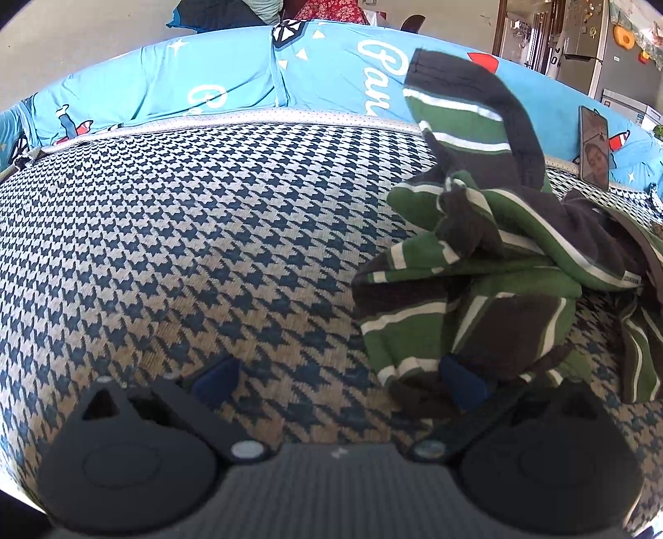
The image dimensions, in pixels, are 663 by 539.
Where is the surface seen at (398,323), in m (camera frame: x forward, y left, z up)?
(0.148, -0.029, -0.018)

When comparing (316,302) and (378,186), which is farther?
(378,186)

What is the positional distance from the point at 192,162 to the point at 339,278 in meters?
0.252

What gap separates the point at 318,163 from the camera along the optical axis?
31.9cm

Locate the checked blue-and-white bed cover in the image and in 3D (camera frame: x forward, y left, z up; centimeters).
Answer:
(187, 232), at (23.4, 12.7, 4.5)

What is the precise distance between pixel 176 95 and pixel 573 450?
629mm

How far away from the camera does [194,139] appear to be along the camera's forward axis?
37.3 cm

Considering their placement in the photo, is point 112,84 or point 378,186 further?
point 112,84

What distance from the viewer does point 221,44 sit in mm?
373

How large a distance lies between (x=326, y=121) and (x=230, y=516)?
47.5 cm

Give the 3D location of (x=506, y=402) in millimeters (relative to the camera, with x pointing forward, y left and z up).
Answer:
(74, -48, -33)

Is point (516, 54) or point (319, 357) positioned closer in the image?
point (319, 357)

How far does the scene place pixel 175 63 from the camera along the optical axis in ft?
1.258

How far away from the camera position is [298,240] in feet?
0.762

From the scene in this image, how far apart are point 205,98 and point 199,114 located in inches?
1.24

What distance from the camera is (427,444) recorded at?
6.1cm

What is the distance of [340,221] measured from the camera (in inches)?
9.89

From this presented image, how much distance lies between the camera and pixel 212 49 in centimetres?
37.7
